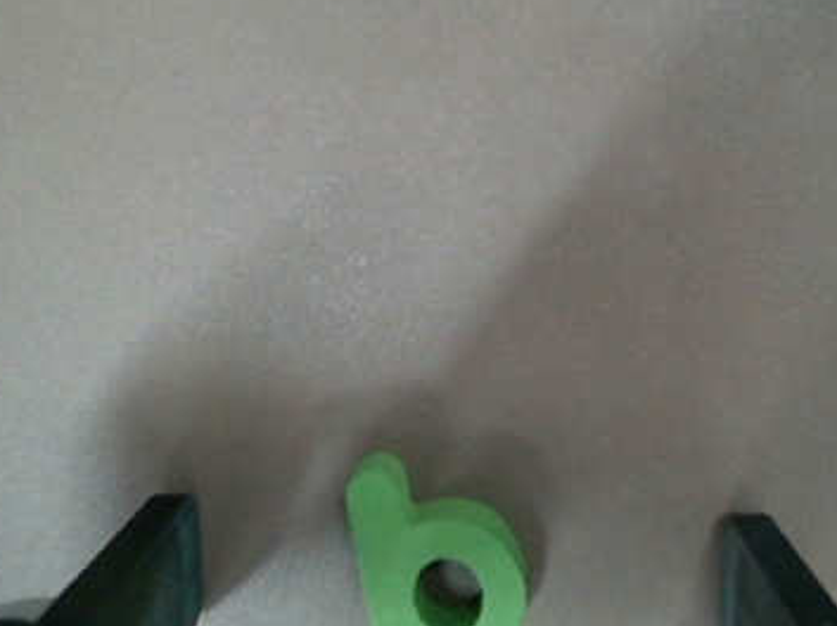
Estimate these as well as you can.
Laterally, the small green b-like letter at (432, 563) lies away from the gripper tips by 0.4 centimetres to the left.
